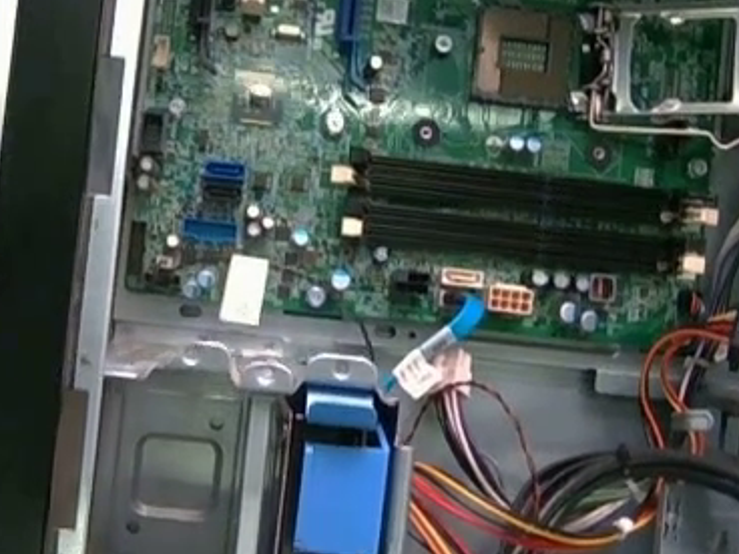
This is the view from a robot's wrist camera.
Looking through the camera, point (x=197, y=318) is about 330 mm away.
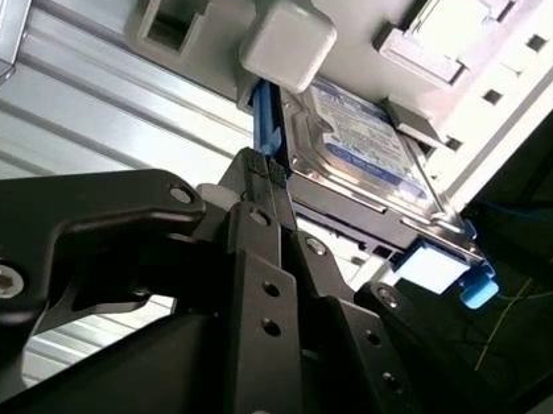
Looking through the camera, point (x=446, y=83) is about 342 mm away.
